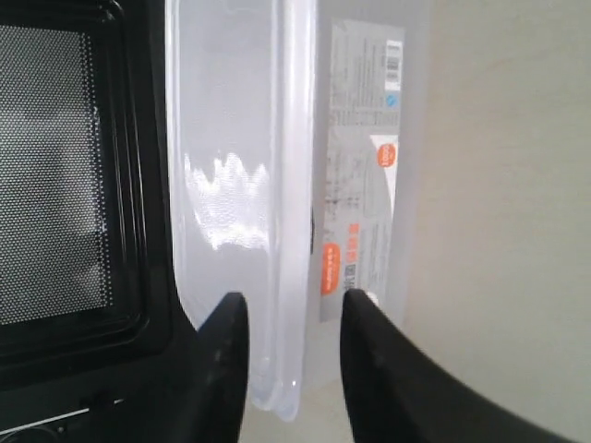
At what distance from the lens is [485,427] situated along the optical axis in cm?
6.2

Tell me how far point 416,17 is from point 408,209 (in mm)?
75

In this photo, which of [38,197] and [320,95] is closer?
[320,95]

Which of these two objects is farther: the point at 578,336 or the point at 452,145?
the point at 452,145

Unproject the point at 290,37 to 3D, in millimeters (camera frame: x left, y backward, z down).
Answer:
(1, -132, -48)

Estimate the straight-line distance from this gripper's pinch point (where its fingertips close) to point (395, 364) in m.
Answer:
0.043

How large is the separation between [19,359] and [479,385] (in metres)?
0.301

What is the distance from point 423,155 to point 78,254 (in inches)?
10.65

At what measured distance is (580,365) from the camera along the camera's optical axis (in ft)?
0.431

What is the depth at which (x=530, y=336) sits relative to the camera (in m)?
0.145

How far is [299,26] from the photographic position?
0.130 metres

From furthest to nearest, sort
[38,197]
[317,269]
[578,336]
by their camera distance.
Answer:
[38,197], [317,269], [578,336]

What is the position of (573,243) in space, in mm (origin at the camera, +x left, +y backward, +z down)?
(-79, -130, 12)

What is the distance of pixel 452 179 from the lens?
168mm

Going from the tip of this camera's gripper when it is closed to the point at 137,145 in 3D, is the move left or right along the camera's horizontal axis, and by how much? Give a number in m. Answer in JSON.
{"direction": "left", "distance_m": 0.118}

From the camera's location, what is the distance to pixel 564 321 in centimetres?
13.5

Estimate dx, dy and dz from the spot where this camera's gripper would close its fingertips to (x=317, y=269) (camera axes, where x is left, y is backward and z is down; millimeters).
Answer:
(-9, -43, -8)

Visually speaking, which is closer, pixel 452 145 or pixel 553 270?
pixel 553 270

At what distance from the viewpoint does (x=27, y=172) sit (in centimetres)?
32.6

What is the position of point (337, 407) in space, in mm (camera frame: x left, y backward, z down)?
(-23, -248, 111)

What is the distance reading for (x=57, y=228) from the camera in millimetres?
335

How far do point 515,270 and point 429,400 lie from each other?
0.306ft

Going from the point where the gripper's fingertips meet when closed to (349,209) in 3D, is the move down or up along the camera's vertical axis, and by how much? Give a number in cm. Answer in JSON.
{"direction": "up", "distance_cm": 3.0}

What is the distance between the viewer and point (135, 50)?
342mm

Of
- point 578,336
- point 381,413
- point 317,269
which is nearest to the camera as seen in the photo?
point 381,413

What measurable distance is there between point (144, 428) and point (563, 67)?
0.136 meters

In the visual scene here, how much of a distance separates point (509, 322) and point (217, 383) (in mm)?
112
